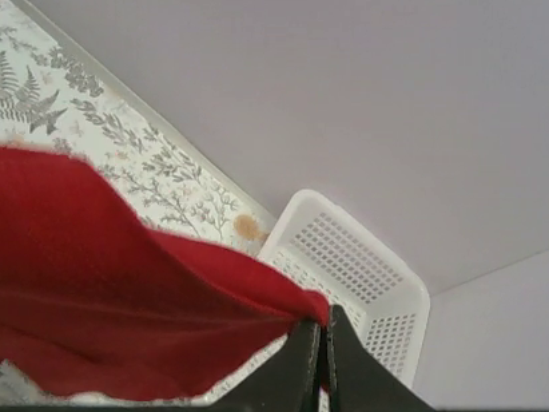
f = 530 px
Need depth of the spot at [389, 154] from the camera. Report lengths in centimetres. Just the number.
66
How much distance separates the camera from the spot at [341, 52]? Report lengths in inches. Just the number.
24
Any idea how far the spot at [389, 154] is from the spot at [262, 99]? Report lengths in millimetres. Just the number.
178
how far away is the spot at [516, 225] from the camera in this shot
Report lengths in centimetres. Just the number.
64
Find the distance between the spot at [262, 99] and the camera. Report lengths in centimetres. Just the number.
69
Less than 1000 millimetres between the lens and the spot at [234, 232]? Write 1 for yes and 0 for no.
1
